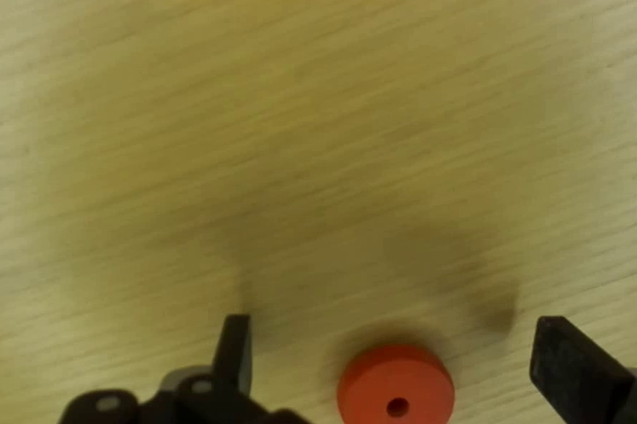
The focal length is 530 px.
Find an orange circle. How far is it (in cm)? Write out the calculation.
Position in the image: (395, 389)
Opposite edges: (337, 396), (454, 396)
Apparent size = 454 − 337 = 117 px
Real size ≈ 3.6 cm
Distance = focal length × real size ÷ apparent size = 530 × 3.6 ÷ 117 = 16.3 cm
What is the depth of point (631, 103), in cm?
14.4
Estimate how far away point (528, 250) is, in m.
0.159
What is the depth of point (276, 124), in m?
0.142
